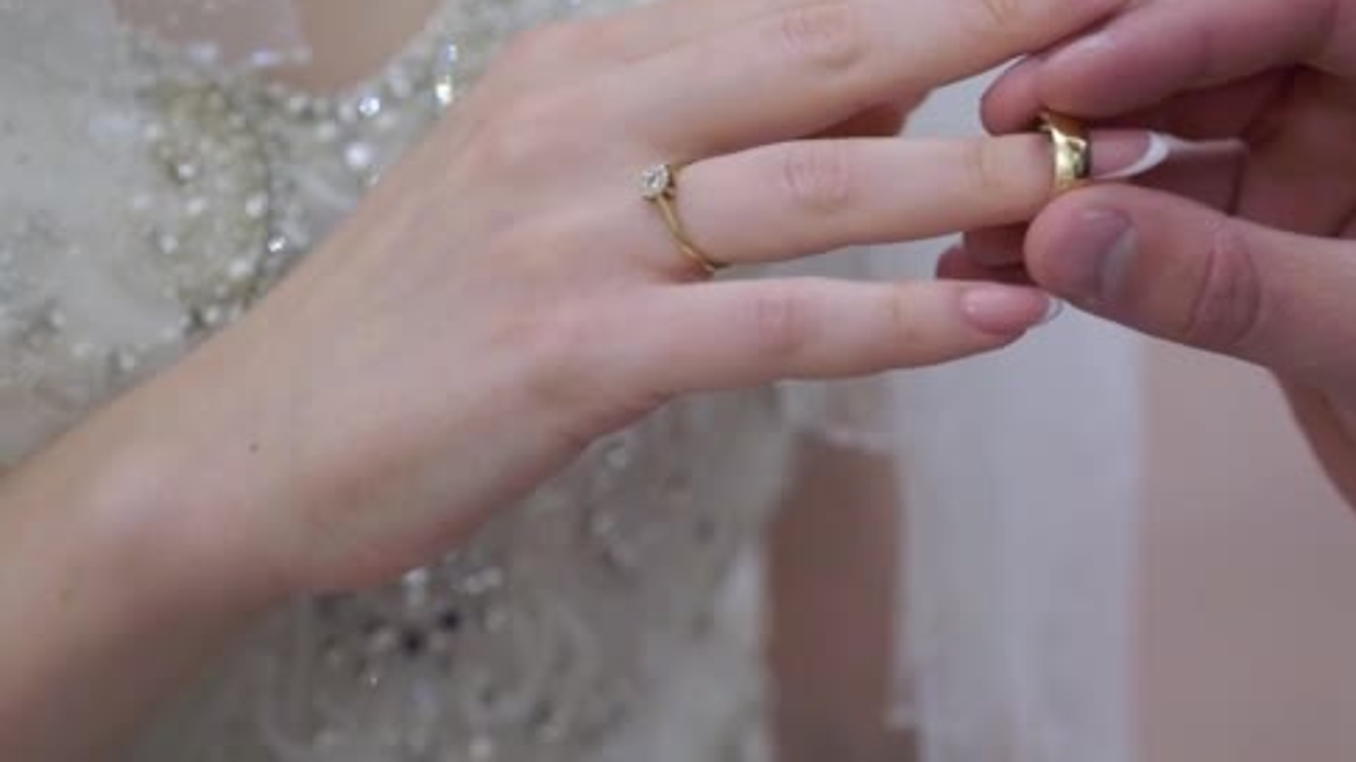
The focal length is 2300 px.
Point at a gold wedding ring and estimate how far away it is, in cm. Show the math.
Position in the image: (668, 213)
Endpoints: (651, 166), (710, 277)
Apparent size = √((710 − 651)² + (277 − 166)²) = 126 px
True size ≈ 1.9 cm
Distance from the camera = focal length × true size ÷ apparent size = 2300 × 1.9 ÷ 126 = 34.7 cm
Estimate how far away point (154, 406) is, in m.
0.378
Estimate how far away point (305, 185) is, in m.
0.418
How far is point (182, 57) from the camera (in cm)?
41.3
